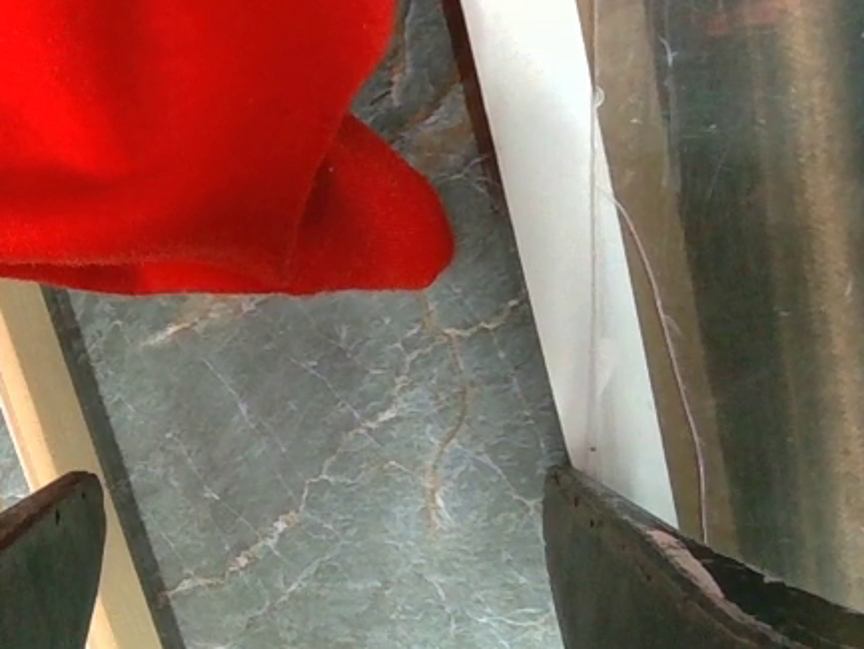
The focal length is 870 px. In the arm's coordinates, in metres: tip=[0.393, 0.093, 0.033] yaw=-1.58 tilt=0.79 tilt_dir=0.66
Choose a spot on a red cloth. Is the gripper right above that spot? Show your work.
Red cloth: at (40, 80)
Where the gripper would land: (386, 447)
Error right in the image ~ -0.023 m
Error up in the image ~ 0.066 m
Image right, in the arm's axes = (cos(yaw), sin(yaw)) = (cos(-1.58), sin(-1.58)) = (-0.009, -1.000)
Image up, in the arm's axes = (-sin(yaw), cos(yaw)) = (1.000, -0.009)
Move = error right * image right + error up * image up = -0.023 * (-0.009, -1.000) + 0.066 * (1.000, -0.009) = (0.066, 0.022) m
Target = tip + move = (0.393, 0.093) + (0.066, 0.022) = (0.459, 0.115) m
Length of the move = sqrt(0.066**2 + 0.022**2) = 0.070 m
Lined up (within 0.02 m)? 0.070 >= 0.02, so no
